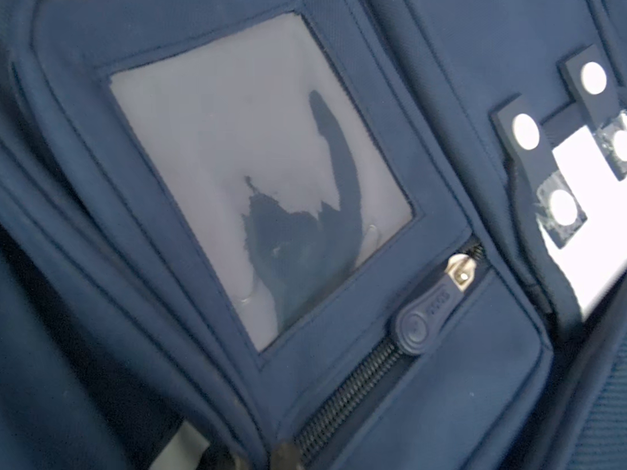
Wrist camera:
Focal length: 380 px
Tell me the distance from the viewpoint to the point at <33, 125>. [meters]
It's 0.080 meters away.
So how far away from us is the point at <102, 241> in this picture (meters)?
I'd say 0.082 meters.
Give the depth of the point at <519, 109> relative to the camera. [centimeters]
About 15.8 centimeters from the camera.
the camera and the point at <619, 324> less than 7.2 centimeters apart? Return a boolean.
false
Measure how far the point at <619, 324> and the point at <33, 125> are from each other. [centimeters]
They're about 20.1 centimeters apart.
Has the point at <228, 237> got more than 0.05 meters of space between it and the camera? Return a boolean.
true
